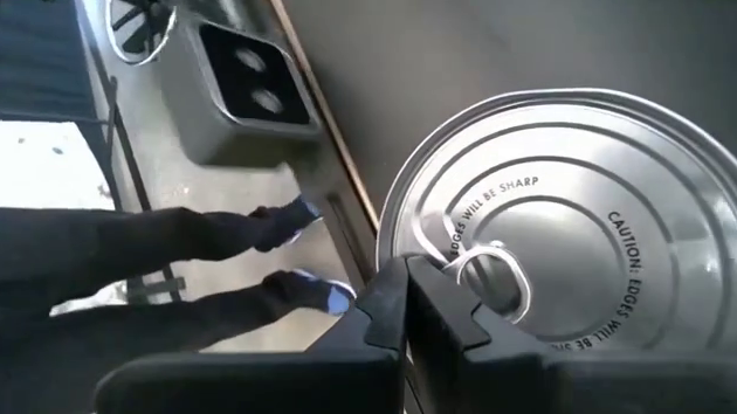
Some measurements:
Q: Could you estimate how far pixel (415, 245) is from the camera?
A: 12.2 cm
Q: Pixel (701, 315): more than 6.6 cm from the lens or not?
A: yep
Q: Which one's nearer, pixel (469, 381) or pixel (576, 296)?
A: pixel (469, 381)
Q: How far would I have to move to get from pixel (469, 381) to pixel (604, 288) in a straight line?
A: 6.6 cm
Q: i need the depth for pixel (367, 309)
A: 7.2 cm
